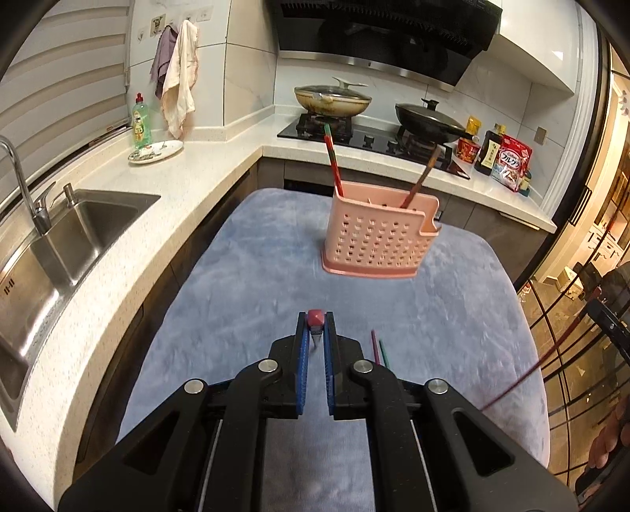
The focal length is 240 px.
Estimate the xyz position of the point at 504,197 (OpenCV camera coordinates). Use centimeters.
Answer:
(77.4, -24.0, 75.3)

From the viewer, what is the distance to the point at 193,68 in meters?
0.540

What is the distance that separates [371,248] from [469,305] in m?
0.243

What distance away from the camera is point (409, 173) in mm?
722

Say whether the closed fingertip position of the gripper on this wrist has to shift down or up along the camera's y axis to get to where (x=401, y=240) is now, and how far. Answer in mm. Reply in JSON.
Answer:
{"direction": "up", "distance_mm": 59}

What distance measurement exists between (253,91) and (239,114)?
164mm

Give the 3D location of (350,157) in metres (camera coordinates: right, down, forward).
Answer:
(0.110, -0.311, 0.720)

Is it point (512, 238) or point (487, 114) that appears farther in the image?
point (487, 114)

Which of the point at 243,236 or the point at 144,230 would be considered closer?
the point at 144,230

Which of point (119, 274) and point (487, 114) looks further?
point (487, 114)

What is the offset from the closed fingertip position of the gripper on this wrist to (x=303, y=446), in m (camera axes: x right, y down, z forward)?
(-0.014, 0.185, 0.086)

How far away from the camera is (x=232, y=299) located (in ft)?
1.163

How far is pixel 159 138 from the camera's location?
27.88 inches

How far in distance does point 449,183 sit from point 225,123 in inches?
31.36

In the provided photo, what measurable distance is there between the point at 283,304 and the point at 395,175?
589 millimetres

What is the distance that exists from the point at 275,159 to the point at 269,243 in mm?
428

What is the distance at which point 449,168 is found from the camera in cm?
80.8

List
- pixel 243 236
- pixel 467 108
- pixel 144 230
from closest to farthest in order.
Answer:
pixel 144 230
pixel 243 236
pixel 467 108

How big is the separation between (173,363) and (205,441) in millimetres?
283

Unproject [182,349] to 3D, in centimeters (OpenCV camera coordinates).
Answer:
(-18.2, 12.9, 27.8)

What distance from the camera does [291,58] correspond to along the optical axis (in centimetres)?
94.2

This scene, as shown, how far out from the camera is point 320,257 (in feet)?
1.473

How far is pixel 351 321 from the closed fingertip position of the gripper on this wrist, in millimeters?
240

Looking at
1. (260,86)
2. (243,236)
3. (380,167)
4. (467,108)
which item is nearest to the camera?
(243,236)

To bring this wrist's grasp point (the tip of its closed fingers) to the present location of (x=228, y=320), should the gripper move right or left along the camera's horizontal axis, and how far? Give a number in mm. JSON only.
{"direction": "left", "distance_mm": 125}

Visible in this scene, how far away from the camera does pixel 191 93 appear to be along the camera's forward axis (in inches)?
23.96

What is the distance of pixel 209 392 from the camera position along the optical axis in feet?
0.198
